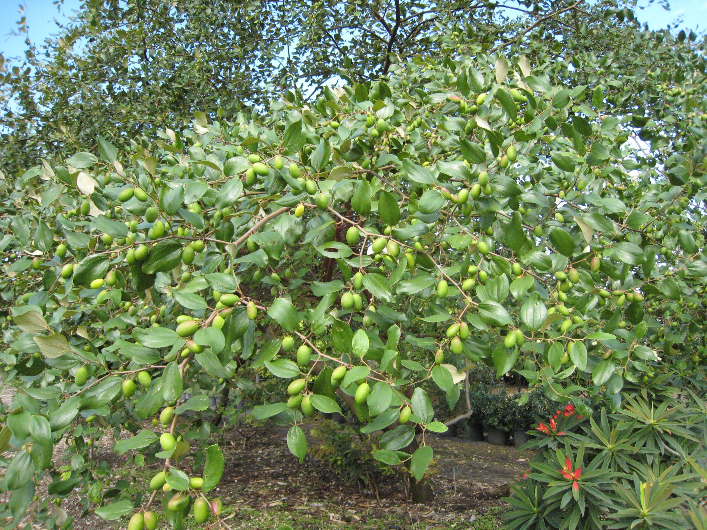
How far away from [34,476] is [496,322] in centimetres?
101

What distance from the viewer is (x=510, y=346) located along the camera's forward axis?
1042mm

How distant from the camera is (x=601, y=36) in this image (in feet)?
11.7

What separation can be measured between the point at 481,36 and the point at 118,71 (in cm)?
305

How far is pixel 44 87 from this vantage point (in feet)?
12.6

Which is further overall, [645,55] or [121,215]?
[645,55]

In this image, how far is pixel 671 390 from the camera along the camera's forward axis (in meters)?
2.59

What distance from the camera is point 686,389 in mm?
2711

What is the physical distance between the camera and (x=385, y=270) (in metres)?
1.27

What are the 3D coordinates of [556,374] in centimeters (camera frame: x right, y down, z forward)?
(53, 29, 119)

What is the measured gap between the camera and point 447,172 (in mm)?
1113

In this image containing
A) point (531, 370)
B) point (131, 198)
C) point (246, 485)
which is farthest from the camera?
point (246, 485)

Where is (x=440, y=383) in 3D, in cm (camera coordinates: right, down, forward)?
(18, 24, 94)

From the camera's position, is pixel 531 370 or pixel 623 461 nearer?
pixel 531 370

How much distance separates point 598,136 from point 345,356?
136 centimetres

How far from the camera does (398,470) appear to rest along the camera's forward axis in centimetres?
476

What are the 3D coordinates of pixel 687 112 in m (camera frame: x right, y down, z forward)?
(1.65, -0.75, 2.26)

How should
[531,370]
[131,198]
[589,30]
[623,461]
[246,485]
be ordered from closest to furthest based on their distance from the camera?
[131,198], [531,370], [623,461], [589,30], [246,485]

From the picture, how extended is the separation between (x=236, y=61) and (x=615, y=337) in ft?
12.7

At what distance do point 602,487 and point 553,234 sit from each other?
2006 millimetres

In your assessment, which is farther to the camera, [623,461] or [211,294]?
[623,461]

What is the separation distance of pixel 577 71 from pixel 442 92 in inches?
69.8

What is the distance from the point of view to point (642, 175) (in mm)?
2146
